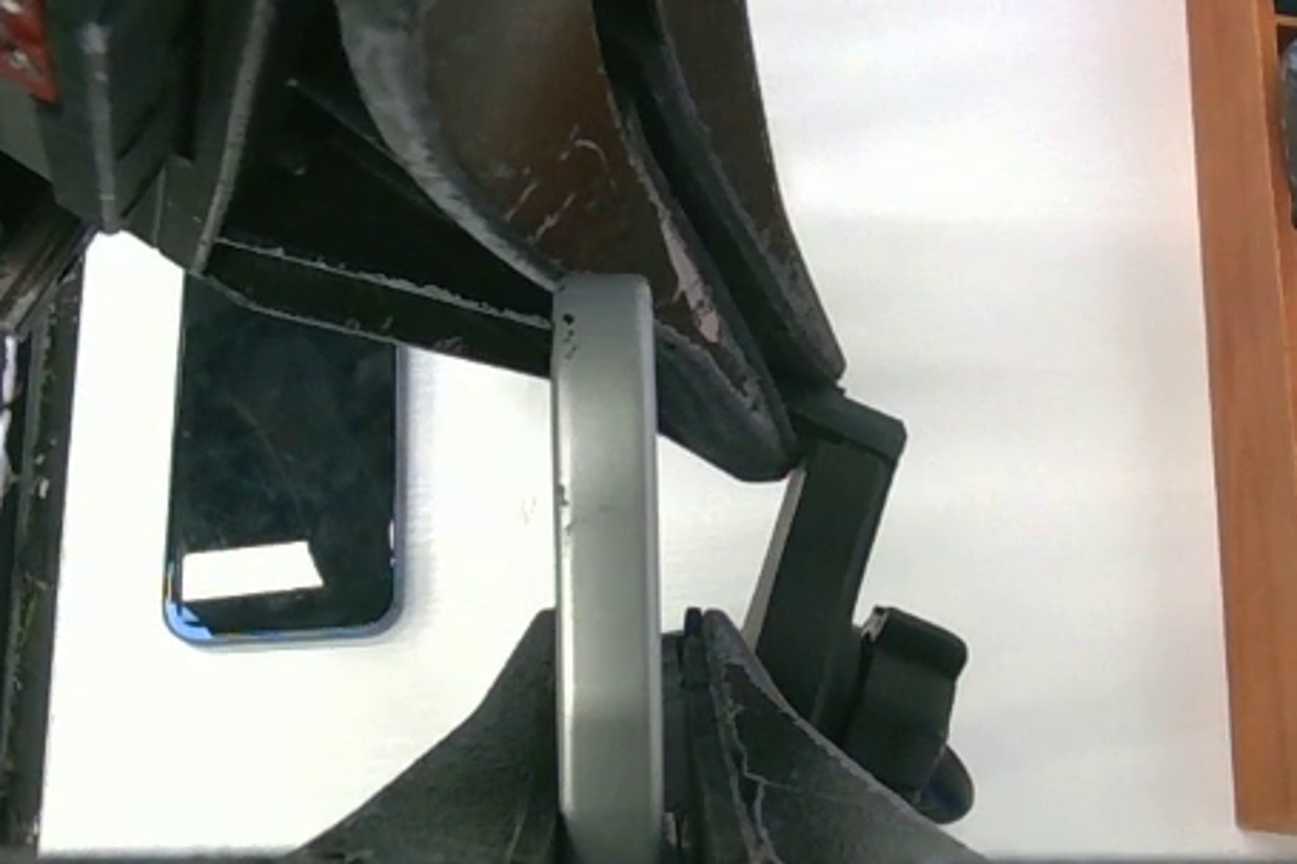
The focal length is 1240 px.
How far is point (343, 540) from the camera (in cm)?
37.4
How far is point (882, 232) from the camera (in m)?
0.426
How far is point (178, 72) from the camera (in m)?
0.080
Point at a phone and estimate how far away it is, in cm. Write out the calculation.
Position in the image: (286, 389)
Endpoints: (172, 461), (400, 461)
Size in the image = 400 - 172 = 228 px
True size ≈ 7.1 cm
Distance = focal length * true size / size in the image = 1240 * 7.1 / 228 = 38.6 cm
